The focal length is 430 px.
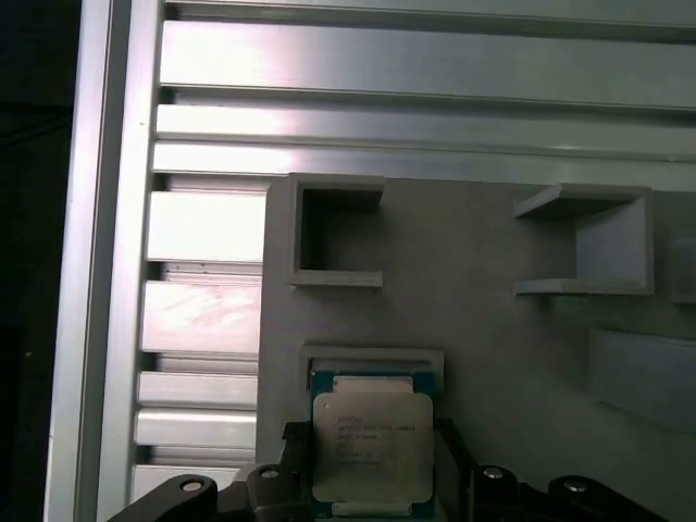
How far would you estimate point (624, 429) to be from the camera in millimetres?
183

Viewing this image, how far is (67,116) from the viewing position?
101.2 centimetres

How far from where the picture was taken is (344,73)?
0.196 meters

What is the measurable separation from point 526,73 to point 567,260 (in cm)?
8.8

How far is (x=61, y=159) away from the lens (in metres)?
1.013

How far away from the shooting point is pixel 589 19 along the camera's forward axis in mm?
199

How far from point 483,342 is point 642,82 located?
142 millimetres

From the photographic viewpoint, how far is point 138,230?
0.626 ft

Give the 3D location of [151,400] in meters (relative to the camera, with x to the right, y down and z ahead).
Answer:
(-0.085, 0.059, 0.188)

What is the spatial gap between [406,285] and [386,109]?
0.266 feet

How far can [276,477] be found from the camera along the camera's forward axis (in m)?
0.106

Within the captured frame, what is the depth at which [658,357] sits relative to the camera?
148mm

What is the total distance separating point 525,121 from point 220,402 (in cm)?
18.7

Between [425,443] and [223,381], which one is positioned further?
[223,381]

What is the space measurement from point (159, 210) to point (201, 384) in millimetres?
79

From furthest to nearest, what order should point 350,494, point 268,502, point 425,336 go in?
1. point 425,336
2. point 350,494
3. point 268,502

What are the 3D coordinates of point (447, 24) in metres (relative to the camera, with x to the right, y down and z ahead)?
(0.047, -0.112, 0.199)

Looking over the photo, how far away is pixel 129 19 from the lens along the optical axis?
0.198 meters

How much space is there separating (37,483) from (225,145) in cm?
116.1

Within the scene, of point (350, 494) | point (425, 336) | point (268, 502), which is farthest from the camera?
point (425, 336)

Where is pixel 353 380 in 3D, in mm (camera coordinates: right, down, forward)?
(3, 42, 157)

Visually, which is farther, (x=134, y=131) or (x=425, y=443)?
(x=134, y=131)

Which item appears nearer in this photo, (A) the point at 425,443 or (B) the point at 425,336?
(A) the point at 425,443
